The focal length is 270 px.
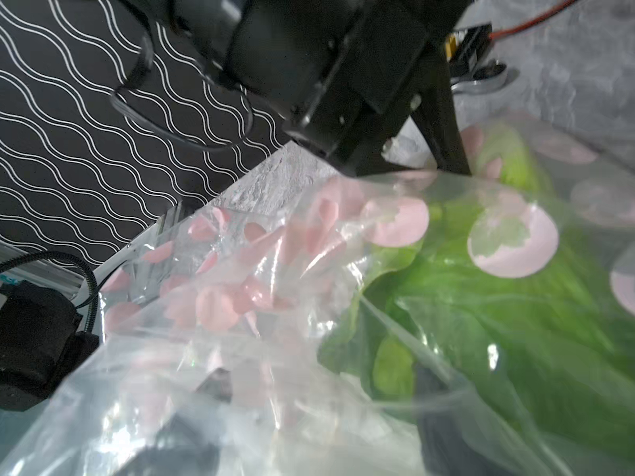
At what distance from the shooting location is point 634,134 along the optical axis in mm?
180

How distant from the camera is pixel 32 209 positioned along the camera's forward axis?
18.87 inches

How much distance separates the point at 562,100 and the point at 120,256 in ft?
2.36

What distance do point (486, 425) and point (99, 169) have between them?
59.8cm

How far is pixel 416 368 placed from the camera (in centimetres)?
13.9

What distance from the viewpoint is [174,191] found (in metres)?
0.53

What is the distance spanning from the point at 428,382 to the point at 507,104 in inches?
10.81

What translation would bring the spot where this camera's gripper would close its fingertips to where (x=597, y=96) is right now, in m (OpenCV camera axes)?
(0.223, -0.155, 0.111)

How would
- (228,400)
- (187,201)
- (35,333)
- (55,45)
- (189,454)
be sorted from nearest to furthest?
(189,454)
(228,400)
(35,333)
(55,45)
(187,201)

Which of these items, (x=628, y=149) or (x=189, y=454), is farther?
(x=628, y=149)

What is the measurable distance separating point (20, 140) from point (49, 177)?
6.1 cm

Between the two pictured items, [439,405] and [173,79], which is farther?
[173,79]

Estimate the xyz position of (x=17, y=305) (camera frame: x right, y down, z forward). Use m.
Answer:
(-0.278, 0.058, 0.255)

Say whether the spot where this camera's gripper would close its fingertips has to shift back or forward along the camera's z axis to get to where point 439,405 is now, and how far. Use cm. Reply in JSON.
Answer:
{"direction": "back", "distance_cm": 2.0}

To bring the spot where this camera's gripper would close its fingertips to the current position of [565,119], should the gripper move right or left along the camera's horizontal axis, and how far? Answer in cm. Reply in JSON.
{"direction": "right", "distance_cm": 20.0}

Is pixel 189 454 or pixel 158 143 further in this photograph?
pixel 158 143

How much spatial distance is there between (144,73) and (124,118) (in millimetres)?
77

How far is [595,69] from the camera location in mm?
220

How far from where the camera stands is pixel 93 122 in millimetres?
420

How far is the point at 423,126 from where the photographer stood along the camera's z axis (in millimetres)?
149

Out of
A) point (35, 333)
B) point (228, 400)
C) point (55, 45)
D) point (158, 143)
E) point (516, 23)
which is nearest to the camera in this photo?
point (228, 400)

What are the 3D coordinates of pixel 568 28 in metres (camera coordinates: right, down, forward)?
(0.253, -0.196, 0.258)

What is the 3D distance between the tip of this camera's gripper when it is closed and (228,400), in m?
0.09

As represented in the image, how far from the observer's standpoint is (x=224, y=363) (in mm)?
168

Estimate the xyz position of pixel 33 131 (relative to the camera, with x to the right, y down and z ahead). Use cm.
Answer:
(-42.8, -14.9, 40.8)

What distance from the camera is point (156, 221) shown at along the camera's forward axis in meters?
0.54

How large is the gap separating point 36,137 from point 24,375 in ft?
1.15
